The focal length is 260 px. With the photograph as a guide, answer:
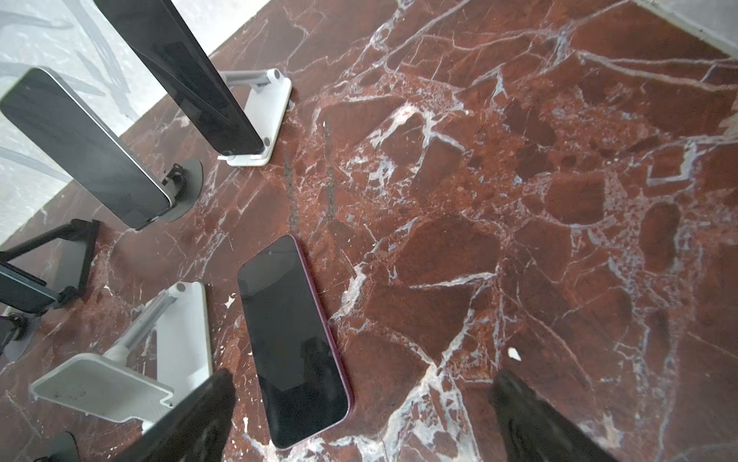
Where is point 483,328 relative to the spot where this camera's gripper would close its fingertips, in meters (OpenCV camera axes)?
(0.081, 0.008, 0.073)

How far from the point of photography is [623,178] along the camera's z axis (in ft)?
0.533

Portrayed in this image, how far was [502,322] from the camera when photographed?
165 millimetres

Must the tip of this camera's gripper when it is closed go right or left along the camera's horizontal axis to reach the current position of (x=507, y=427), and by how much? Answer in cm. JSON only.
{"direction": "right", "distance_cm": 4.9}

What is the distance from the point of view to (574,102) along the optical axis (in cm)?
18.7

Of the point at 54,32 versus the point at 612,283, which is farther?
the point at 54,32

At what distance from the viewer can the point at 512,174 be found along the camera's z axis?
0.620 ft

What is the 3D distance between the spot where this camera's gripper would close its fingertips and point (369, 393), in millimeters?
105

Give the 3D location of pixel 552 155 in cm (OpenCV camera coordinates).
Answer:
(13.6, -5.1, 18.2)

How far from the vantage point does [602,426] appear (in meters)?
0.135

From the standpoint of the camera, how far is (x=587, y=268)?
156 mm

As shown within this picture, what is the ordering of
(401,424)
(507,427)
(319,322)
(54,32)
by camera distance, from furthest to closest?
(54,32) → (319,322) → (401,424) → (507,427)

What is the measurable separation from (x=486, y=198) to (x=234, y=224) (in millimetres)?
250

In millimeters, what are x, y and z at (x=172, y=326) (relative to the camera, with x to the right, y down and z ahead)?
(-192, 89, 267)

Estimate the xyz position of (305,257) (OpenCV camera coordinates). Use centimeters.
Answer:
(-4.9, 2.1, 23.8)

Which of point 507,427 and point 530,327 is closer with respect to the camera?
point 507,427

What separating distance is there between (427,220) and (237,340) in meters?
0.198

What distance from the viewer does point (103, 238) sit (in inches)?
15.30

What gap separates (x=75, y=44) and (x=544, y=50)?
2.032ft

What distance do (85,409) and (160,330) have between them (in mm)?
81

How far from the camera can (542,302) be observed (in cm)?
16.0

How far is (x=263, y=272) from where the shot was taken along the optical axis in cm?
23.8

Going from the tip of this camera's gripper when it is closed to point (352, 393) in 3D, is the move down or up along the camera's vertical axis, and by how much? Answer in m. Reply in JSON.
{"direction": "down", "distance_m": 0.058}

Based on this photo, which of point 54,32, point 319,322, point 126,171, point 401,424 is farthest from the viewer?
point 54,32

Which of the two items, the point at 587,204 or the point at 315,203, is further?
the point at 315,203

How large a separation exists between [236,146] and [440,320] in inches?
10.18
